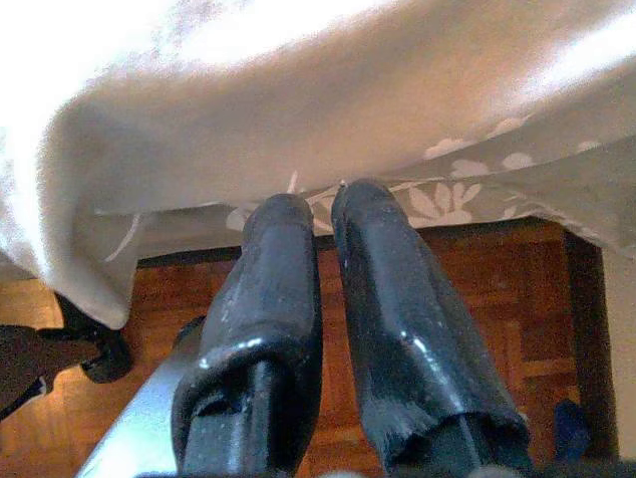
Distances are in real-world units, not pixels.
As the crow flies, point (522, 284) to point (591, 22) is 66.8 cm.
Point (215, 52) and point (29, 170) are 6.3 cm apart.
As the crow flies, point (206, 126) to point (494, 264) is 67.4 cm.
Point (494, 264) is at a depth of 69.9 cm.
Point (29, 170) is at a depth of 11.4 cm.
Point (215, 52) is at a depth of 10.3 cm.
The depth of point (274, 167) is 15.1 cm.
